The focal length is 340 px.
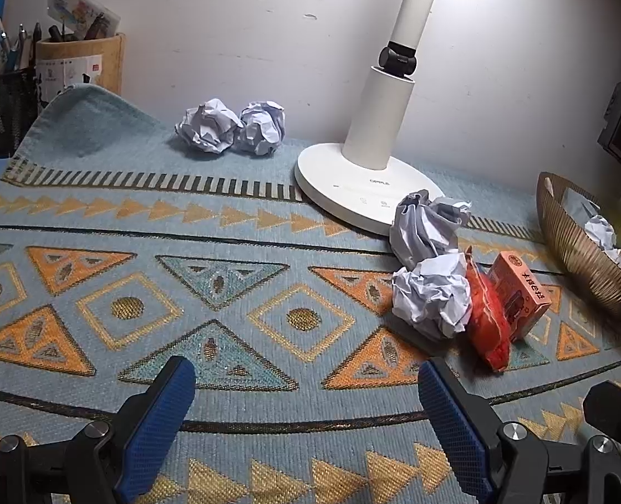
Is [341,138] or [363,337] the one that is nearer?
[363,337]

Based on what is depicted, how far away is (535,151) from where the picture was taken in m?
0.424

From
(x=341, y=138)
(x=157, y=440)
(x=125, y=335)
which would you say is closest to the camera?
(x=157, y=440)

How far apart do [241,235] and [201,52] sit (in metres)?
0.223

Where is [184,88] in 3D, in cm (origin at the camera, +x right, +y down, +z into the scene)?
(-13.7, -18.1, 32.5)

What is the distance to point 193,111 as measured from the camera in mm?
299

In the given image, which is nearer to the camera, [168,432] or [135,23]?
[168,432]

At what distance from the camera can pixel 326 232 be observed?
10.31 inches

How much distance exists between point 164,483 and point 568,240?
0.373m

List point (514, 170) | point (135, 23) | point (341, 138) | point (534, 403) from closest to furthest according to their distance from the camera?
point (534, 403)
point (135, 23)
point (341, 138)
point (514, 170)

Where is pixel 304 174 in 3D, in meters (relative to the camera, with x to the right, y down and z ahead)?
(-0.005, -0.068, 0.293)

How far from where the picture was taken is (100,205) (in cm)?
22.5

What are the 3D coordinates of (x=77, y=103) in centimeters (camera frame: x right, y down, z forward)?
(-20.8, -13.8, 23.4)

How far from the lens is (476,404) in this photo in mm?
81

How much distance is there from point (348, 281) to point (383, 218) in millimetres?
72

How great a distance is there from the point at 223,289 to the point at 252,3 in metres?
0.294

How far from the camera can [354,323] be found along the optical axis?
0.646 feet

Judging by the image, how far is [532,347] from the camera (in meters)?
0.217

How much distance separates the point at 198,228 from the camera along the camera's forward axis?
0.756ft

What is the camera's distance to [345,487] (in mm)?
121

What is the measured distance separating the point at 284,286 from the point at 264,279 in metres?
0.013

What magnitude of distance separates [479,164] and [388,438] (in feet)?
1.358
